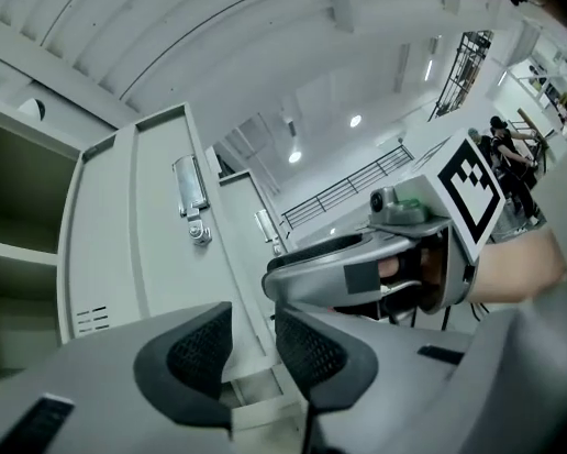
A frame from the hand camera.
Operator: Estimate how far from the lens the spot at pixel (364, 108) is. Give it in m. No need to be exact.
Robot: 5.4 m
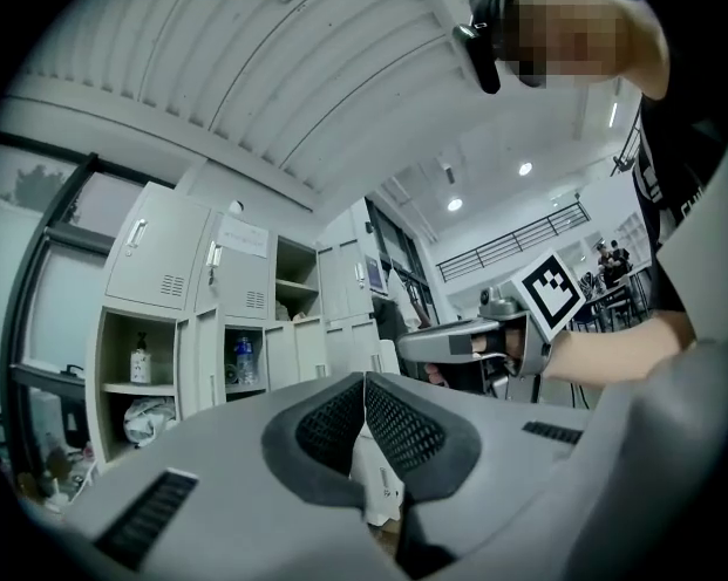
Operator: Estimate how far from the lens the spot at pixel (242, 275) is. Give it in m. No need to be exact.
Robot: 0.6 m
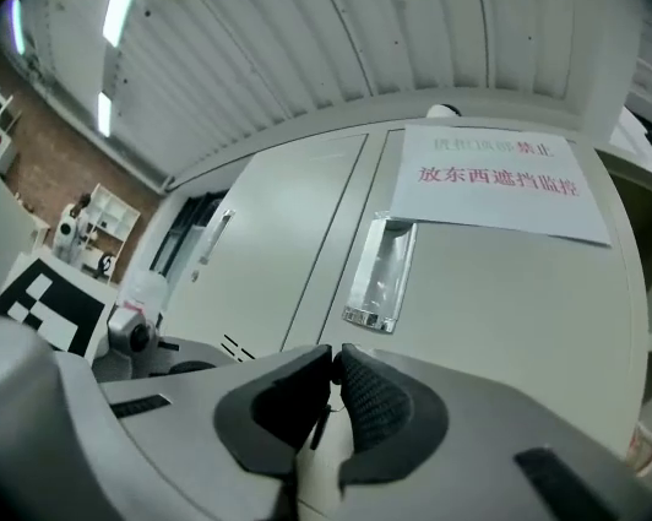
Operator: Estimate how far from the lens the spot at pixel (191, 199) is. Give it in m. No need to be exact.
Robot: 3.1 m
